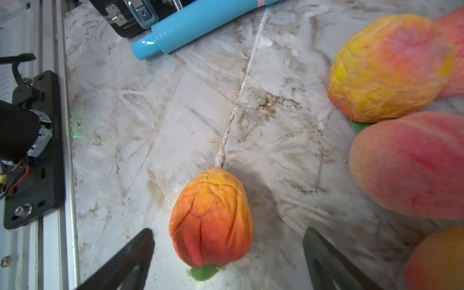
Sideways and up-down adjustment to point the claw at the stray orange-red peach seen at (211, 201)? (Unit: centimetres)
Left by 1.3cm and up by 0.5cm

fingertips to the stray orange-red peach, forward component along the tool axis only? (Unit: centimetres)
2.1cm

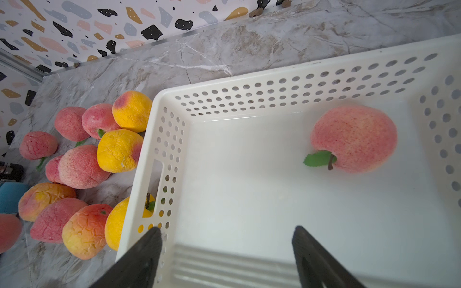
Sideways and up-down adjustment to point the claw at the leafy peach? (Unit: centimetres)
Right by 11.8cm and up by 2.4cm

fingertips to the leafy peach, forward component along the tool axis only? (Unit: centimetres)
7.6cm

